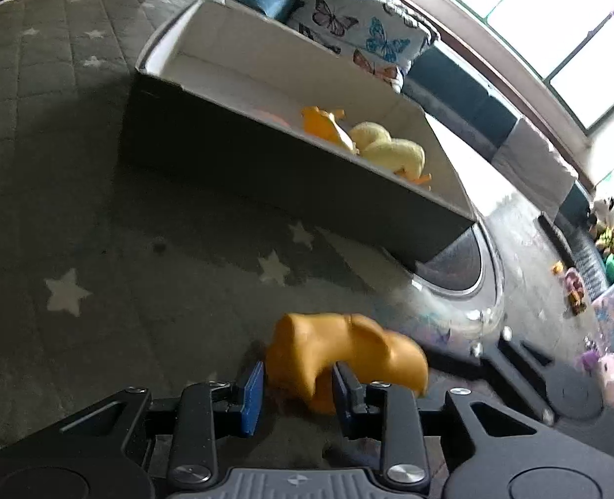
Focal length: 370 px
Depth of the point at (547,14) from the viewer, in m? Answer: 1.899 meters
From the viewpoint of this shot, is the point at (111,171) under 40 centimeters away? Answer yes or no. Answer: yes
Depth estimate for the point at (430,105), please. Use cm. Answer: 185.9 centimeters
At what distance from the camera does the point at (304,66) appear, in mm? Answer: 357 millimeters
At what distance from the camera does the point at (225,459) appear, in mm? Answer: 151 millimeters
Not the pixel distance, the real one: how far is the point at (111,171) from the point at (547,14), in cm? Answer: 312.2 centimeters
